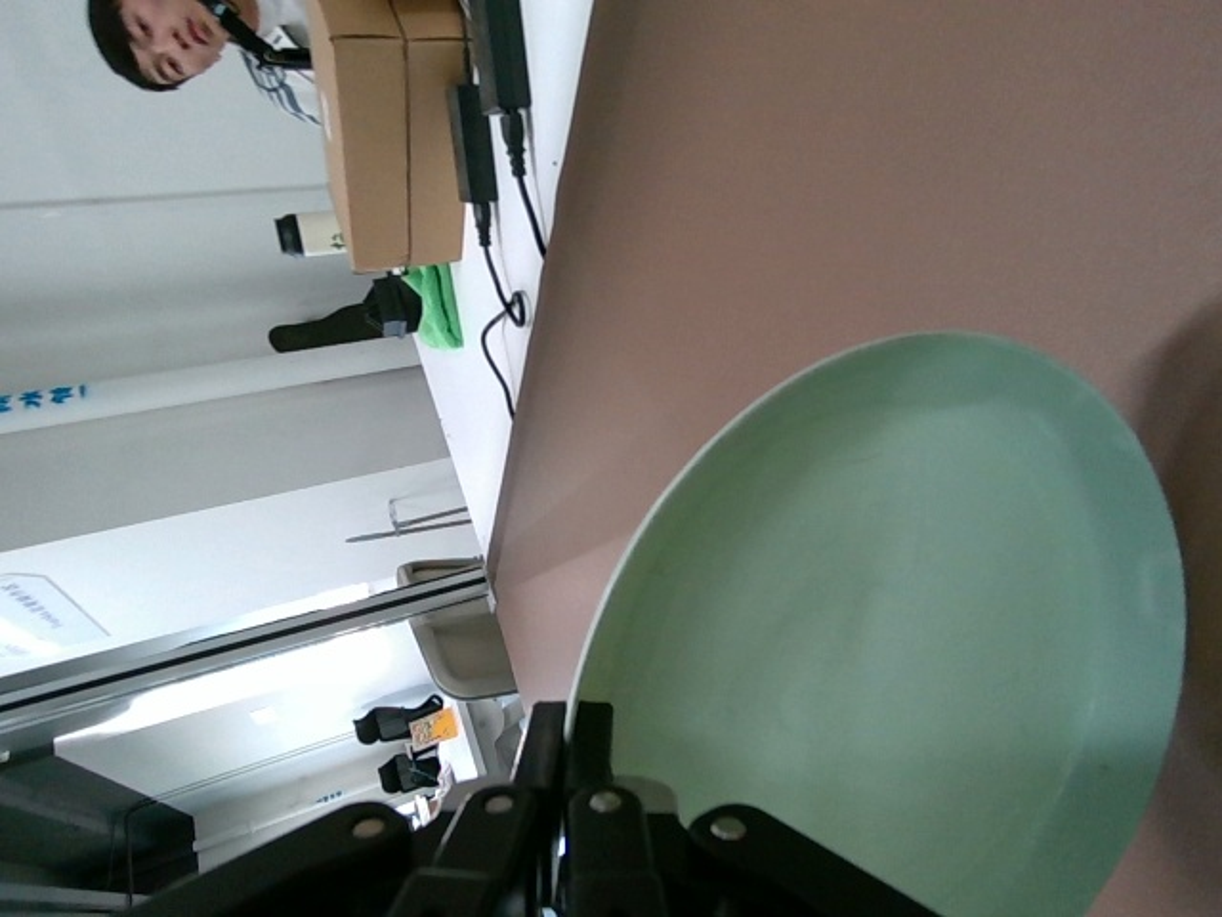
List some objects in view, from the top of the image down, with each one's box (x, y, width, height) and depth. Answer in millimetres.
- cardboard box: [309, 0, 155, 271]; 630 mm
- black power adapter: [470, 0, 61, 115]; 549 mm
- black power adapter: [447, 82, 51, 122]; 648 mm
- green cloth: [405, 264, 59, 86]; 915 mm

